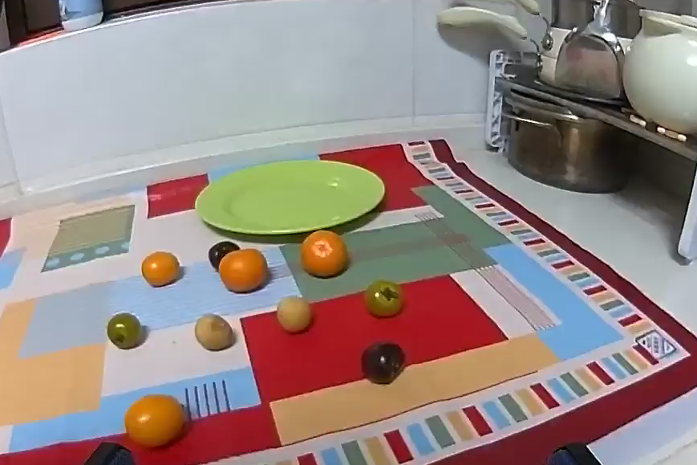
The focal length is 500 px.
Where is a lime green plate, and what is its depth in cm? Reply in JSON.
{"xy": [310, 193], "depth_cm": 60.0}
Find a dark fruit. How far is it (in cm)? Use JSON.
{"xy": [381, 360], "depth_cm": 31.9}
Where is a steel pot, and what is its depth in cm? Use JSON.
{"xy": [559, 149], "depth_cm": 59.4}
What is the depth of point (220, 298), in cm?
41.9
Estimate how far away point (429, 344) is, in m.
0.359
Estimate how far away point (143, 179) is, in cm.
62.4
